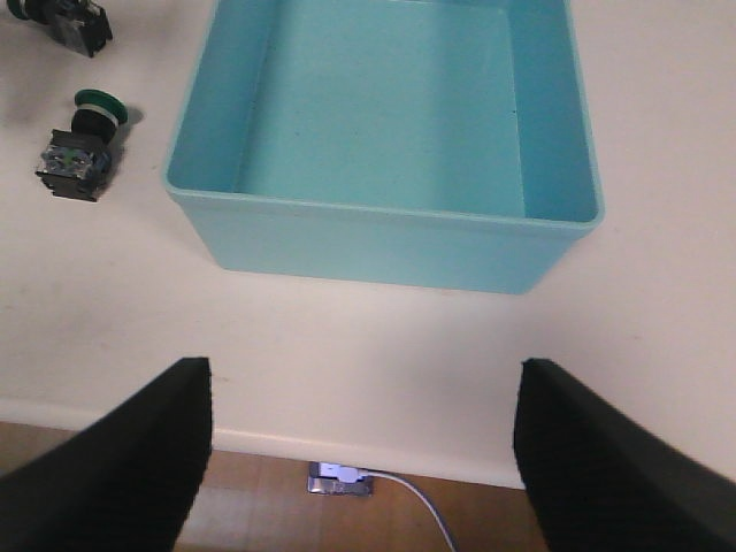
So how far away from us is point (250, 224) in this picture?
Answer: That's 12.6 in.
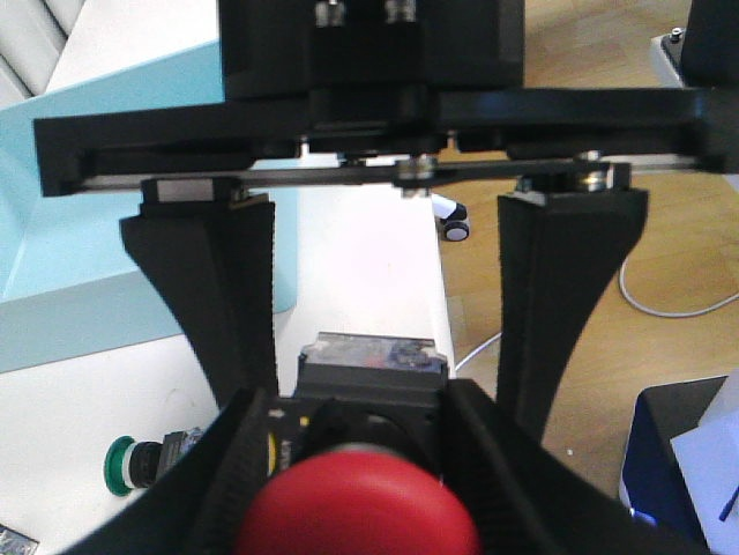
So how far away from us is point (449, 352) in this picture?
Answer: That's 15.1 in.
